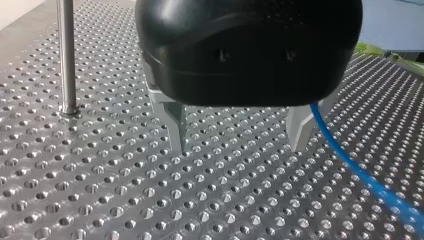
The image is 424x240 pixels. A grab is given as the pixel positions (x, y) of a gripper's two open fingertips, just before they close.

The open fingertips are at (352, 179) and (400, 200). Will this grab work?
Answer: No

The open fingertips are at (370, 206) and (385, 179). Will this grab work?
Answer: Yes

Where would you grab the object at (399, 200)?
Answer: [[368, 200], [382, 180]]

